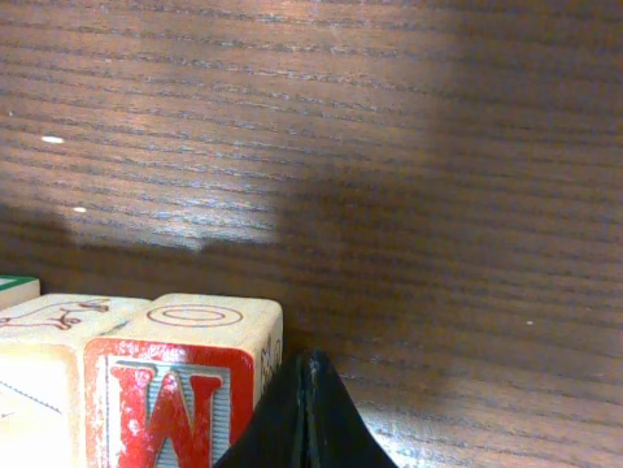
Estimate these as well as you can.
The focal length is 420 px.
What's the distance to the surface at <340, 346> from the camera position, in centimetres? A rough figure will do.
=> 10 centimetres.
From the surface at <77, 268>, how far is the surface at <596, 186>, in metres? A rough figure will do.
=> 0.12 metres.
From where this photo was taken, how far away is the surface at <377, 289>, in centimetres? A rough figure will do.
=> 10 centimetres.
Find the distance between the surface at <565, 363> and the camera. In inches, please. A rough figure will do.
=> 4 inches.
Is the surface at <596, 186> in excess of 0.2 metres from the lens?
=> No.
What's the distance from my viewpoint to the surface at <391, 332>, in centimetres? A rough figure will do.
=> 10 centimetres.
